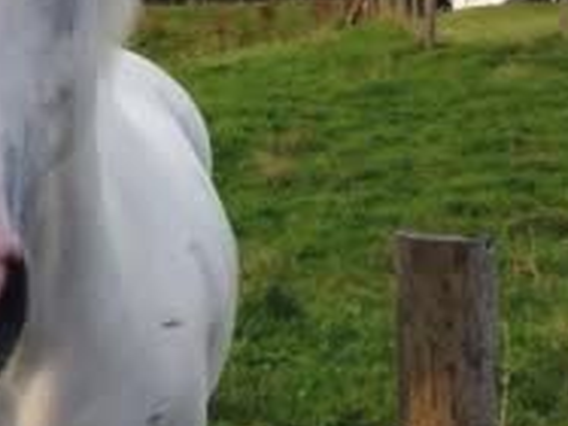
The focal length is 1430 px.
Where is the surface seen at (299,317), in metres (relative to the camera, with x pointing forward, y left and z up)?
(8.55, -0.08, -0.62)

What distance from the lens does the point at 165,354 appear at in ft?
10.6

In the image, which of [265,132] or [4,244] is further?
[265,132]

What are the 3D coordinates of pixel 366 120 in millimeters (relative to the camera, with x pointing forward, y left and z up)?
(16020, -886, 1026)

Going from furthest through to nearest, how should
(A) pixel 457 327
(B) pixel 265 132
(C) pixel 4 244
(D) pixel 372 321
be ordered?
(B) pixel 265 132
(D) pixel 372 321
(A) pixel 457 327
(C) pixel 4 244

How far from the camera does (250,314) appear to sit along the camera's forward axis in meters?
8.57

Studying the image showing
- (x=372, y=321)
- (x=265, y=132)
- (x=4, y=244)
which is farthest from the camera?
(x=265, y=132)

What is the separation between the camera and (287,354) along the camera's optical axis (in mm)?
7877

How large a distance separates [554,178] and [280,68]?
305 inches

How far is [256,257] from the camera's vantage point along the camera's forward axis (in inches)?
397

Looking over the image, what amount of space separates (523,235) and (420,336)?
8.42 metres

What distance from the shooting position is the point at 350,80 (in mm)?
18874

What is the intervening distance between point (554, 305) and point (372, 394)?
6.96 feet

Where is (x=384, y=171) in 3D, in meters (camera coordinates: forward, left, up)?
(13.34, -0.90, 0.38)

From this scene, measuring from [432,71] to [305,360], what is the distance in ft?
39.5

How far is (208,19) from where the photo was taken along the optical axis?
33.4 m

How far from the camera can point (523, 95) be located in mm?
17372

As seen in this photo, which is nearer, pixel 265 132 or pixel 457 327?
pixel 457 327

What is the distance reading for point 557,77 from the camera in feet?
60.7

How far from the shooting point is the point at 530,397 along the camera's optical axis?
23.7 feet

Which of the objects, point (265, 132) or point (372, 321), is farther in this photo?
point (265, 132)

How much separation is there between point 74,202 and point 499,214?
9.06 meters

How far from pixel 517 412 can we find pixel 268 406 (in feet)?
3.82
